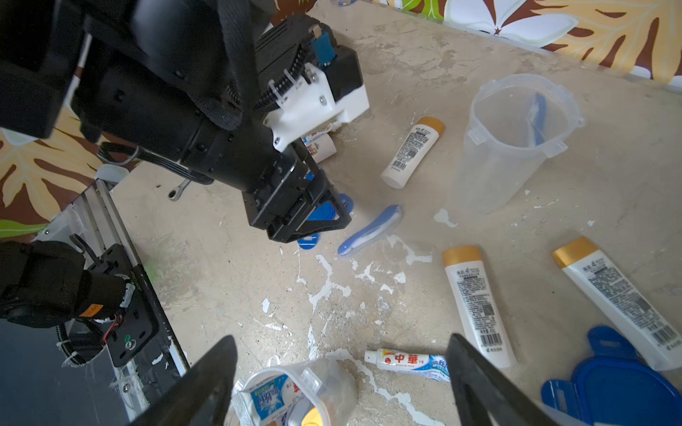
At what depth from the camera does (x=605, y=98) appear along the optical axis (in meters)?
0.345

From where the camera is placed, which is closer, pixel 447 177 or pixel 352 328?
pixel 352 328

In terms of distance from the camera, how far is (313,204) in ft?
0.648

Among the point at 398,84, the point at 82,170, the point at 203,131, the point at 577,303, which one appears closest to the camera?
the point at 203,131

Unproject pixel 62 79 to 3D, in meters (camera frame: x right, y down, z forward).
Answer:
(-0.125, -0.056, 0.108)

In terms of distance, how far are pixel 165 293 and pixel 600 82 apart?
737mm

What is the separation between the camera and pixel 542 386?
0.241 metres

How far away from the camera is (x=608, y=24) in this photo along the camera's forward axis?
35.4 cm

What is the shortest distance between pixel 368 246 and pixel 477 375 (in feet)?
0.865

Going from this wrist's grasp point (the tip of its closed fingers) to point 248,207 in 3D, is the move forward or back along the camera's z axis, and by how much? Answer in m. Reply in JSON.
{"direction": "forward", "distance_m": 0.109}

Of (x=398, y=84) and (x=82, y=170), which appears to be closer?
(x=398, y=84)

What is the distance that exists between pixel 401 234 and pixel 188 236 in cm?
36.3

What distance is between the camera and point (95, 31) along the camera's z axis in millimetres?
106

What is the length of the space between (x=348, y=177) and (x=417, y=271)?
0.171 metres

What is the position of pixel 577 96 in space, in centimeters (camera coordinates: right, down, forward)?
(35.4, -16.1, 35.6)

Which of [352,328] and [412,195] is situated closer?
[352,328]

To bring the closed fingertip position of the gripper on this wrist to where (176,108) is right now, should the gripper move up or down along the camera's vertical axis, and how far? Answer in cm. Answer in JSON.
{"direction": "up", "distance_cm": 11.0}

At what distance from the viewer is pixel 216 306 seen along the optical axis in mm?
358

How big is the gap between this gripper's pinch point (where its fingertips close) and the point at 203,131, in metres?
0.149

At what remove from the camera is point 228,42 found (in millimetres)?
116

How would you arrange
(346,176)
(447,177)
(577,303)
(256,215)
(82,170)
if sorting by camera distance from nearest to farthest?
(256,215) → (577,303) → (447,177) → (346,176) → (82,170)

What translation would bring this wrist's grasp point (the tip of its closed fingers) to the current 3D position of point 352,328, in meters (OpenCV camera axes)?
(0.017, 0.086, 0.207)

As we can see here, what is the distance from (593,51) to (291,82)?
51.2cm

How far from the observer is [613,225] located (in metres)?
0.280

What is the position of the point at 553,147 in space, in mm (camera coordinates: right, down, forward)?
(175, -49, 195)

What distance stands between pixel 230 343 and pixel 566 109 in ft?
0.962

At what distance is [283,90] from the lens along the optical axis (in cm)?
18.4
